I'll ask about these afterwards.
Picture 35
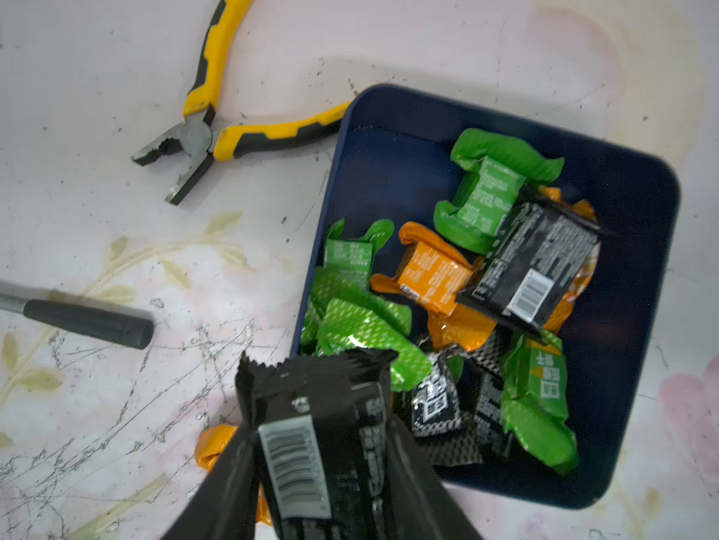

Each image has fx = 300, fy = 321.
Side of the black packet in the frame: right.
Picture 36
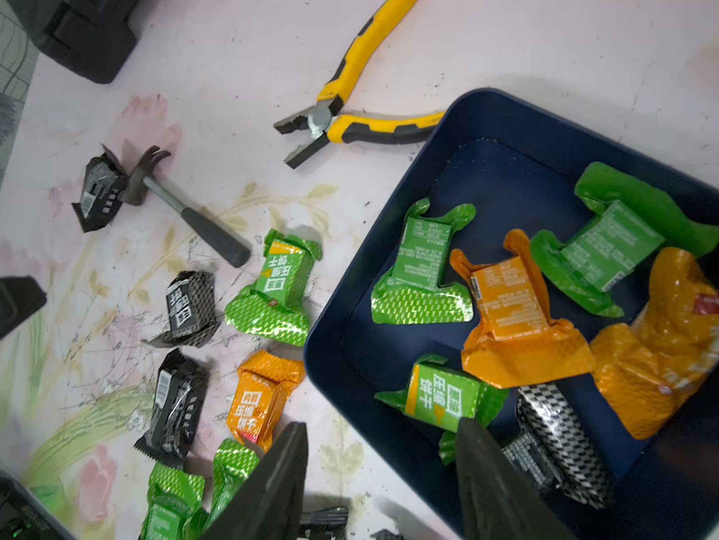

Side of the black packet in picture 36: left.
